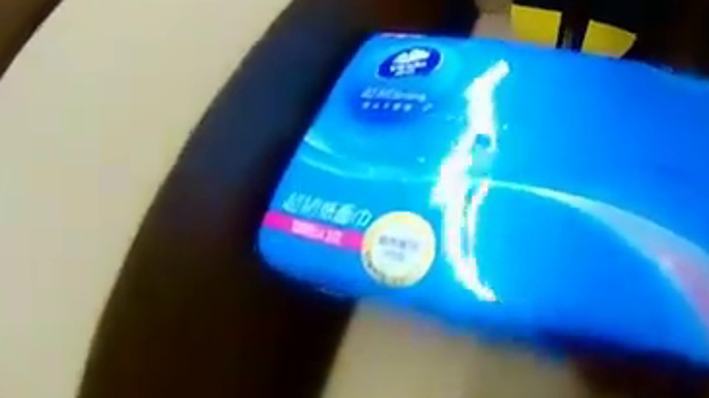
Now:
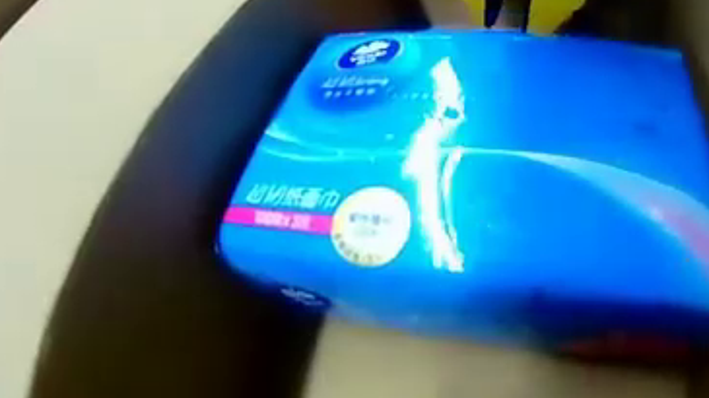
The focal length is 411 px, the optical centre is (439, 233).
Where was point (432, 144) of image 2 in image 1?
[461, 173]
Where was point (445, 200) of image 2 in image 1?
[469, 233]
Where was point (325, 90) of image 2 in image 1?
[363, 100]
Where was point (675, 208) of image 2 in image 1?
[684, 259]
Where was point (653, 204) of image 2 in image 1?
[664, 255]
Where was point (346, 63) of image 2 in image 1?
[386, 71]
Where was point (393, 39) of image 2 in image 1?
[434, 48]
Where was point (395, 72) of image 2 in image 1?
[432, 88]
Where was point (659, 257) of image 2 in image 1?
[660, 307]
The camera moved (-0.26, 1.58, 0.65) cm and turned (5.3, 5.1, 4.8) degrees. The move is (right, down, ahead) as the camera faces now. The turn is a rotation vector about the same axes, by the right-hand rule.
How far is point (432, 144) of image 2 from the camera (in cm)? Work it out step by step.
Same point in image 1: (461, 173)
Lens distortion: small
With the camera's turn undone = (461, 173) rotated by (-5.3, -5.1, -4.8) degrees = (421, 211)
Shift in y = 211 - 144 = 67 px
Pixels from centre = 211 - 233 = -22 px
Depth = (focal length * move down - pixels from centre * move ahead) / shift = (411 * 1.58 - (-22) * 0.65) / 67 = (649.38 - (-14.3)) / 67 = 663.68 / 67 = 9.9 cm
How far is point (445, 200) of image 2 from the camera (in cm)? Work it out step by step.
Same point in image 1: (469, 233)
Lens distortion: small
With the camera's turn undone = (469, 233) rotated by (-5.3, -5.1, -4.8) degrees = (434, 270)
Shift in y = 270 - 200 = 70 px
Pixels from centre = 270 - 233 = 37 px
Depth = (focal length * move down - pixels from centre * move ahead) / shift = (411 * 1.58 - 37 * 0.65) / 70 = (649.38 - 24.05) / 70 = 625.33 / 70 = 8.9 cm
